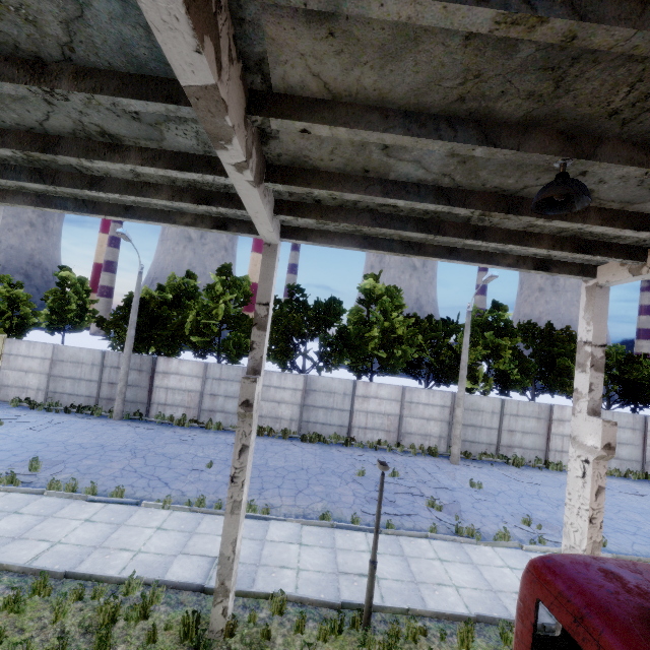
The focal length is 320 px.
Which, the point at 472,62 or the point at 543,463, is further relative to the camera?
the point at 543,463

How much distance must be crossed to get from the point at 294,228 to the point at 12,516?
10.9 meters

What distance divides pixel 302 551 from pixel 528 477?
1419 centimetres

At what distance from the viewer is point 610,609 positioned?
2.79m

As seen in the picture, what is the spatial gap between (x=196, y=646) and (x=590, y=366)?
9204 mm

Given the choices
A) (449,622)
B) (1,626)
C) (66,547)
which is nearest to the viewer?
(1,626)

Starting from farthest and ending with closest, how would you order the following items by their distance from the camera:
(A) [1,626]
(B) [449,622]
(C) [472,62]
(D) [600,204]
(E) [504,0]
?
(B) [449,622] > (A) [1,626] > (D) [600,204] > (C) [472,62] > (E) [504,0]

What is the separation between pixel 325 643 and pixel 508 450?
57.8ft

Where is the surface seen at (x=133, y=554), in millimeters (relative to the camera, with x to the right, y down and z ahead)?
(-4706, 5629, 7988)

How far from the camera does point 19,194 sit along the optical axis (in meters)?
6.64

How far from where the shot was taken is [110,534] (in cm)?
859

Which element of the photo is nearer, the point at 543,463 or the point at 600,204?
the point at 600,204

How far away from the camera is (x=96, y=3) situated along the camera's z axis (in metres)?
2.78

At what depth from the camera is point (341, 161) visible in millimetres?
4484

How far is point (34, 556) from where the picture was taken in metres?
7.46

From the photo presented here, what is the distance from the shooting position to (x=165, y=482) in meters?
11.8

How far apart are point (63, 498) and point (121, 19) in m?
12.4

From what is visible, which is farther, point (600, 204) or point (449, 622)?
point (449, 622)

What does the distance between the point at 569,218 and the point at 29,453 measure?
18.5 m

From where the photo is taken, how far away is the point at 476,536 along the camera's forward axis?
411 inches

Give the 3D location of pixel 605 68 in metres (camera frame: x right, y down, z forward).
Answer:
(2.42, -2.21, 2.80)

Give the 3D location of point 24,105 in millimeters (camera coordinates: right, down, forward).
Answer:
(-3806, -2788, 4121)

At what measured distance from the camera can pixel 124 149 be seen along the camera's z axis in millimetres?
4672
